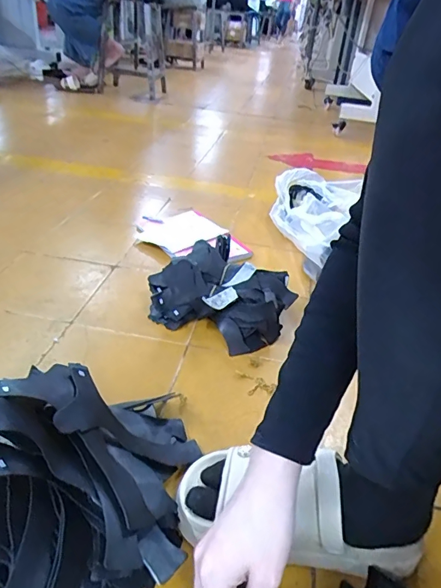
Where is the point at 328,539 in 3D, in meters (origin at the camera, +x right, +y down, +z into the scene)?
(0.098, 0.223, 0.390)

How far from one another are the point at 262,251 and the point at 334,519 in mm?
673

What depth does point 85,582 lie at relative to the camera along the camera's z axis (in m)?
0.36

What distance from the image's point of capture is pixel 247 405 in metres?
0.60

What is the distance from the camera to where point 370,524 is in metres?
0.38

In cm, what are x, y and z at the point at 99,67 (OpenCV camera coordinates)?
(-70.5, -131.9, 251.0)

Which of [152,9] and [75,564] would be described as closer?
[75,564]

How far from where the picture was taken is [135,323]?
2.416 feet

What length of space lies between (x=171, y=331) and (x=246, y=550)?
438 millimetres

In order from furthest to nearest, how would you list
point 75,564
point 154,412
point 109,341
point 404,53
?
point 109,341 → point 154,412 → point 75,564 → point 404,53

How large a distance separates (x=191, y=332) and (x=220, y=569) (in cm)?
43.0

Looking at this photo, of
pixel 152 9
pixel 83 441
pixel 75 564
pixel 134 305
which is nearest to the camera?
pixel 75 564

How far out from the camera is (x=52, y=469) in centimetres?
38.3

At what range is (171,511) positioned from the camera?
0.41 metres

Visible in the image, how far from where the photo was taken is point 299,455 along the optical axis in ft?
1.15

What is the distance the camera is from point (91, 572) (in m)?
0.36

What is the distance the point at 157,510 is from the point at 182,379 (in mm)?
236

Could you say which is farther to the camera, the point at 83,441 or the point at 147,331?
the point at 147,331

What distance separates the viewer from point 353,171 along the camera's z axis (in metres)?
1.73

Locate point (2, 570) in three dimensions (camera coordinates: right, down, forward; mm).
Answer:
(-186, 236, 366)

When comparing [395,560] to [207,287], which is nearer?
[395,560]

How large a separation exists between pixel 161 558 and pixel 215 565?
0.295 feet

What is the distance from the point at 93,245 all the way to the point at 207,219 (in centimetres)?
30.1
